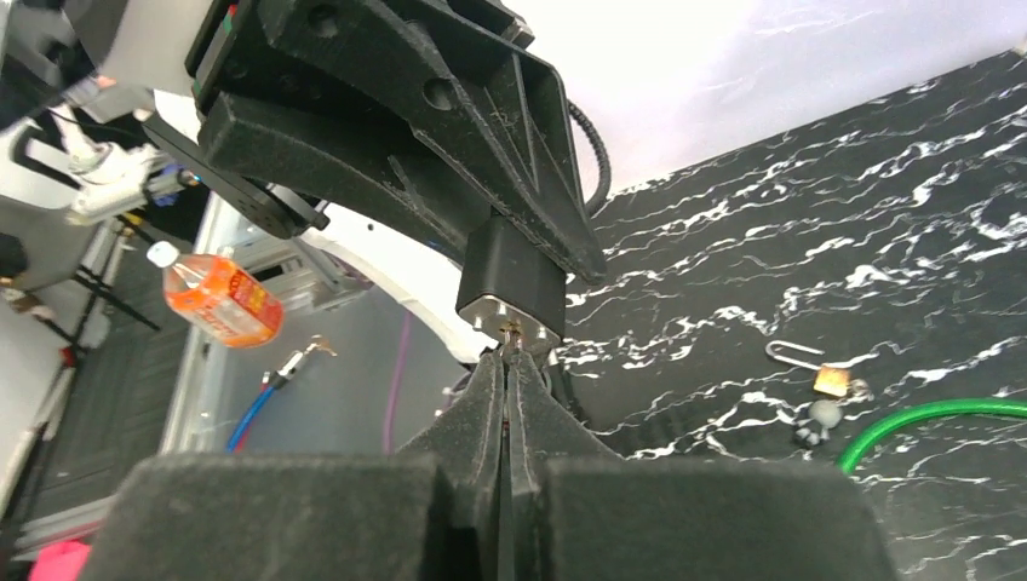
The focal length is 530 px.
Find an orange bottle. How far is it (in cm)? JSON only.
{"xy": [216, 295], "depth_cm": 70.6}
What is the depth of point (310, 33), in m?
0.121
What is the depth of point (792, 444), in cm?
50.7
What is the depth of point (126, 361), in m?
2.100
